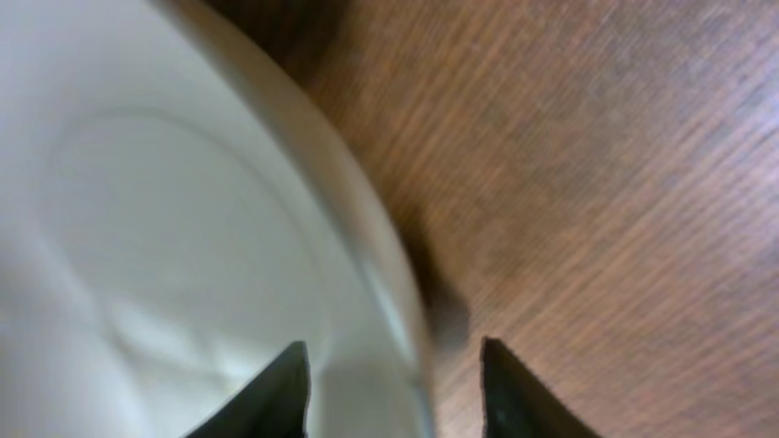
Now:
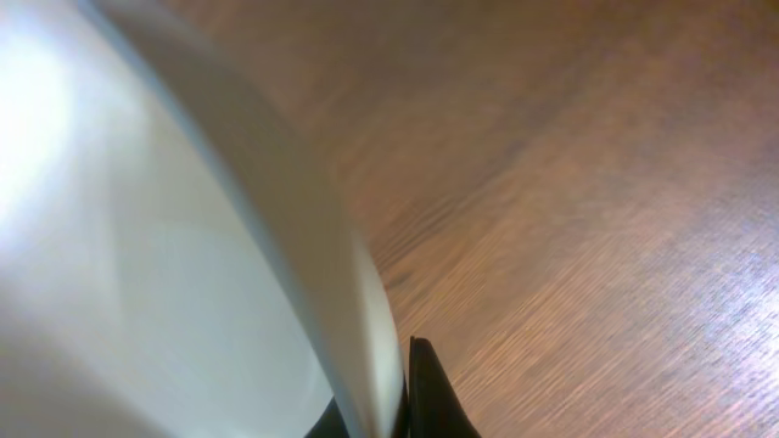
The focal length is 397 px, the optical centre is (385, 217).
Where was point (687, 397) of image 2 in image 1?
out of view
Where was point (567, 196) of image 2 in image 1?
[514, 107]
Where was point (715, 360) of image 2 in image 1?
out of view
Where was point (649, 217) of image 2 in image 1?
[774, 137]
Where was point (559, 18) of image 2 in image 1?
out of view
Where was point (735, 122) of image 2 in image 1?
out of view
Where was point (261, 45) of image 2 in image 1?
out of view
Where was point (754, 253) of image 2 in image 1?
out of view
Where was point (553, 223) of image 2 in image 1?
[481, 187]
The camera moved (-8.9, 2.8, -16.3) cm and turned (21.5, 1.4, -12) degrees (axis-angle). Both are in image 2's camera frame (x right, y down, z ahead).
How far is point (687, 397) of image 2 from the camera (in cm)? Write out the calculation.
Same point in image 1: out of view, so can't triangulate
Depth ≈ 22.3 cm
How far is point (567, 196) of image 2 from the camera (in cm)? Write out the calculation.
Same point in image 1: (514, 107)
Lens distortion: small
Without the rotation = (514, 107) rotated by (-21.5, -1.4, 12) degrees = (505, 285)
Disparity in y = 285 − 196 = 89 px
Pixels from centre = 285 − 217 = 68 px
Depth = (focal length × move down − pixels from centre × move ahead) ÷ disparity = (397 × 2.8 − 68 × (-16.3)) ÷ 89 = (1111.6 − (-1108.4)) ÷ 89 = 2220 ÷ 89 = 24.9 cm
